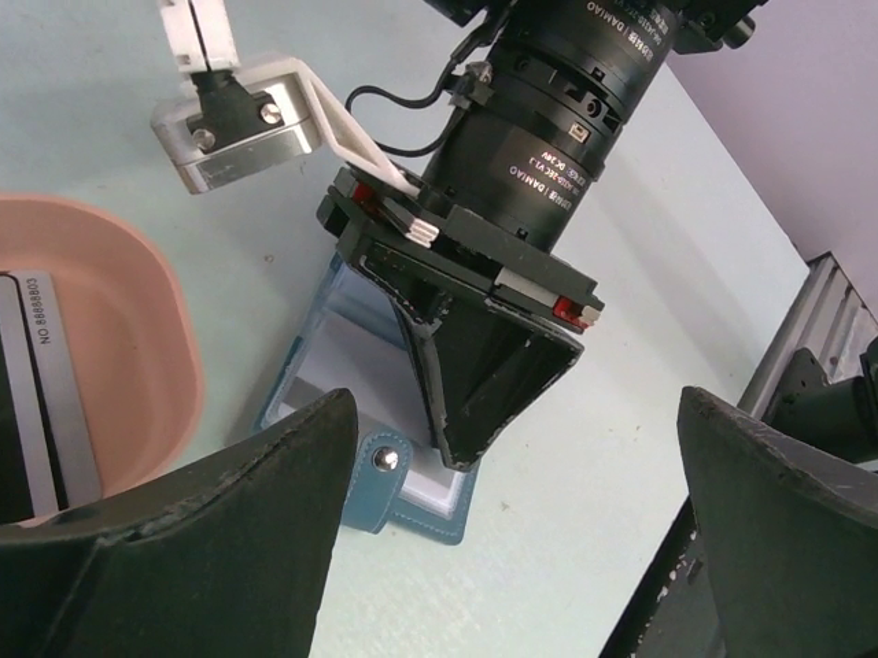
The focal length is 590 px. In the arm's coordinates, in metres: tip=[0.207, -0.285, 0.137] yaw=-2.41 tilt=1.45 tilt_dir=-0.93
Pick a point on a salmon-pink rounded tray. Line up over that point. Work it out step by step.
Salmon-pink rounded tray: pixel (4, 232)
Where the gripper would land: (328, 507)
Gap right in the image: about -0.129 m
Gap up in the image: about 0.064 m
Image right, in the arm's axes = (cos(yaw), sin(yaw)) = (cos(-2.41), sin(-2.41)) = (-0.744, -0.668)
Image up, in the arm's axes = (-sin(yaw), cos(yaw)) = (0.668, -0.744)
Move = gap right * image right + gap up * image up = -0.129 * (-0.744, -0.668) + 0.064 * (0.668, -0.744) = (0.139, 0.039) m
New position = tip + move = (0.207, -0.285) + (0.139, 0.039) = (0.346, -0.246) m
Distance to move = sqrt(0.139^2 + 0.039^2) = 0.144 m
Lined up to begin with (within 0.02 m)? 0.144 >= 0.02, so no
